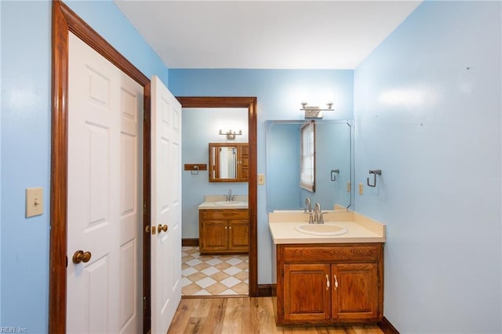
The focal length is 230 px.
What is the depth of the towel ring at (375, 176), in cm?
187.6
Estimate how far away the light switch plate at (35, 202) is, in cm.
85.4
